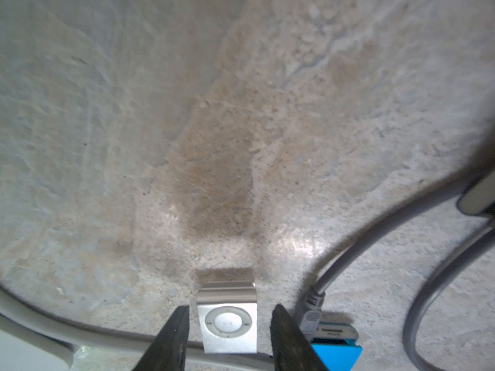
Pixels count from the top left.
How far apart are the jaw tips and the round control wheel at (227, 321) in mm?

10 mm.

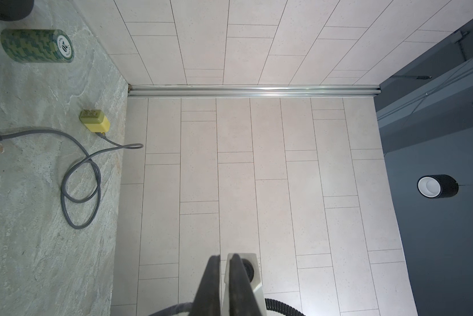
How far apart are the jaw tips and the green cylinder at (29, 46) in mm?

348 mm.

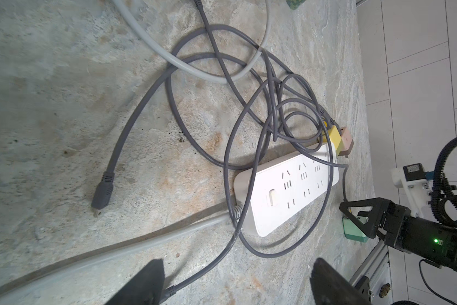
How far apart are the jaw tips and the white power strip at (291, 181) in mm?

168 mm.

